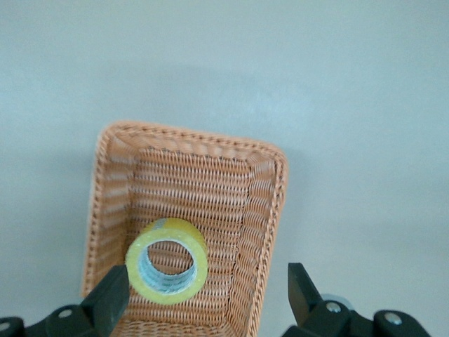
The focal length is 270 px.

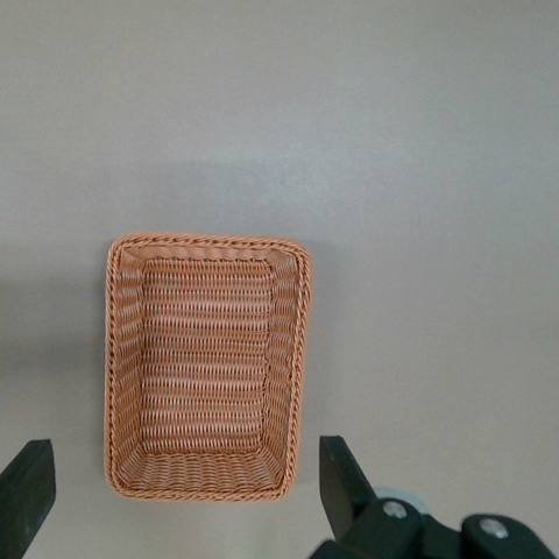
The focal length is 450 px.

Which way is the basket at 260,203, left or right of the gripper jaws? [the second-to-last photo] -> Right
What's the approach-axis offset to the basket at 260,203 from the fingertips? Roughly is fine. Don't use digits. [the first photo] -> Twenty-one centimetres
